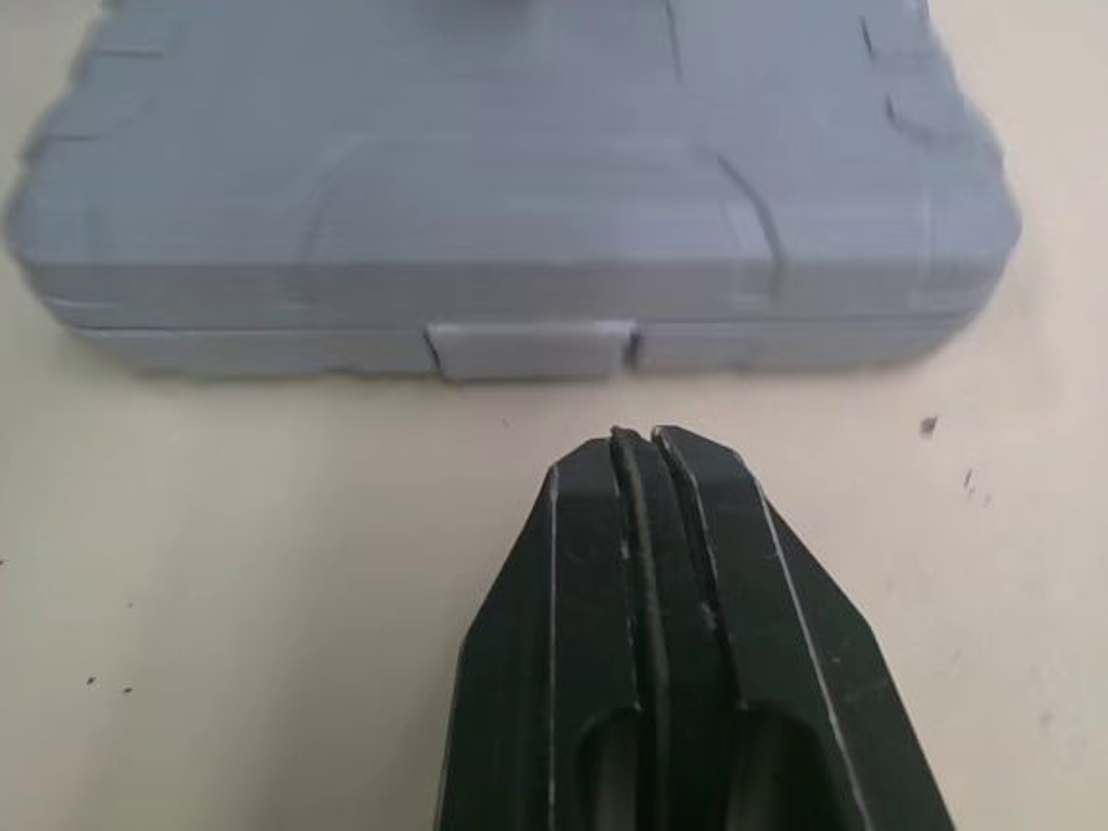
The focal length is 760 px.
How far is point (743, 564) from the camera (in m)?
0.065
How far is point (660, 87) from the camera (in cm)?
14.9
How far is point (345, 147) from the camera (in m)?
0.136
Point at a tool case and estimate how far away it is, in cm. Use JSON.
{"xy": [451, 172], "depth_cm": 13.3}
